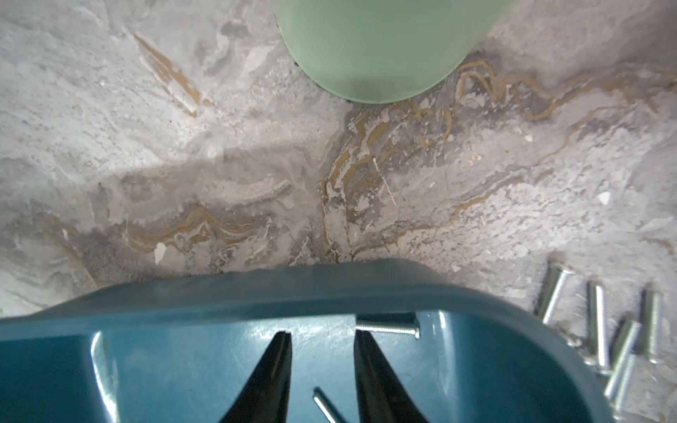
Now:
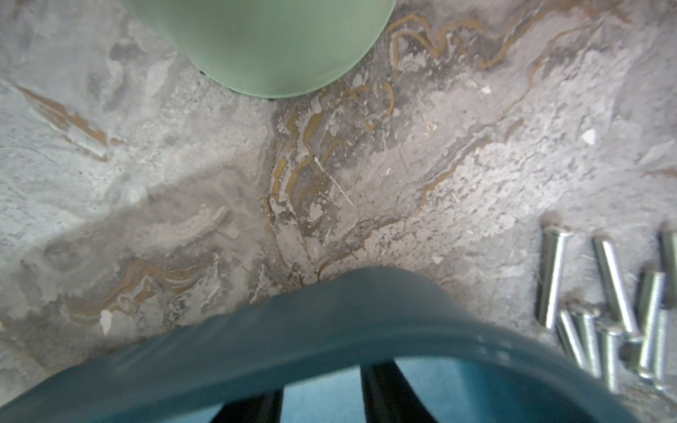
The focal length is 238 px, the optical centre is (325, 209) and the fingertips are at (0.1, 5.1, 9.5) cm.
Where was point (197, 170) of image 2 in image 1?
[271, 143]
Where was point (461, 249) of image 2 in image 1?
[477, 264]
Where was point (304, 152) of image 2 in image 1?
[365, 152]
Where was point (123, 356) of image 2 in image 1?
[182, 283]
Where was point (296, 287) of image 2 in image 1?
[331, 263]
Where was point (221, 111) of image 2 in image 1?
[304, 100]
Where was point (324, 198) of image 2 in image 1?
[373, 194]
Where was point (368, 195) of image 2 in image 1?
[410, 200]
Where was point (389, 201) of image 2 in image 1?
[427, 210]
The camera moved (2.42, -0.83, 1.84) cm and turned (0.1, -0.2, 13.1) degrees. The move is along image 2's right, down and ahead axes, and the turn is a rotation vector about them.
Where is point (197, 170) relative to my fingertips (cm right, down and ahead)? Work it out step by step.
Same point in image 1: (271, 143)
Lens distortion: small
Corrected for the turn = (271, 143) rotated by (-0.1, 0.2, -13.1) degrees = (258, 157)
Shift in x = 258 − 197 = 61 px
Pixels from centre = 258 − 325 = -67 px
Depth = (focal length × move right − pixels from centre × move ahead) / shift = (238 × 2.42 − (-67) × 1.84) / 61 = (575.96 − (-123.28)) / 61 = 699.24 / 61 = 11.5 cm
Right of the camera = (x − centre x) × depth / focal length = (197 − 325) × 11.5 / 238 = -6.2 cm
Down from the camera = (y − centre y) × depth / focal length = (170 − 209) × 11.5 / 238 = -1.9 cm
Offset = (right, down, depth) − fingertips = (-6.2, -1.9, 11.5) − (0.1, 5.1, 9.5) = (-6.3, -7.0, 2.0) cm
Between the fingers? no
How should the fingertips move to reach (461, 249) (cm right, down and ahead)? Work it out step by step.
Same point in image 1: (477, 264)
Lens distortion: small
Corrected for the turn = (477, 264) rotated by (-0.1, 0.2, -13.1) degrees = (487, 228)
Shift in x = 487 − 461 = 26 px
Pixels from centre = 487 − 325 = 162 px
Depth = (focal length × move right − pixels from centre × move ahead) / shift = (238 × 2.42 − 162 × 1.84) / 26 = (575.96 − 298.08) / 26 = 277.88 / 26 = 10.7 cm
Right of the camera = (x − centre x) × depth / focal length = (461 − 325) × 10.7 / 238 = 6.1 cm
Down from the camera = (y − centre y) × depth / focal length = (249 − 209) × 10.7 / 238 = 1.8 cm
Offset = (right, down, depth) − fingertips = (6.1, 1.8, 10.7) − (0.1, 5.1, 9.5) = (6.0, -3.3, 1.2) cm
Between the fingers? no
